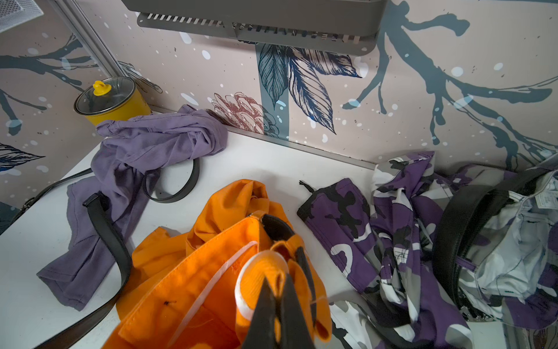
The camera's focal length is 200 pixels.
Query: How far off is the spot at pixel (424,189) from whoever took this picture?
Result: Close to 42.8 cm.
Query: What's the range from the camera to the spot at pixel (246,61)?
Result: The spot at pixel (246,61) sits about 50.3 cm away.
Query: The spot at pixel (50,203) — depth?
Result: The spot at pixel (50,203) sits about 53.9 cm away.
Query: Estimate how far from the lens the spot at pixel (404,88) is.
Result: The camera is 40.9 cm from the spot at pixel (404,88).
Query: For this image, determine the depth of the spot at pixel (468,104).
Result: 38.4 cm from the camera.
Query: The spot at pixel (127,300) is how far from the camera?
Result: Somewhere near 38.2 cm.
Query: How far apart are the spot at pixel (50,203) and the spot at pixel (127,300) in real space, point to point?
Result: Around 40.1 cm.
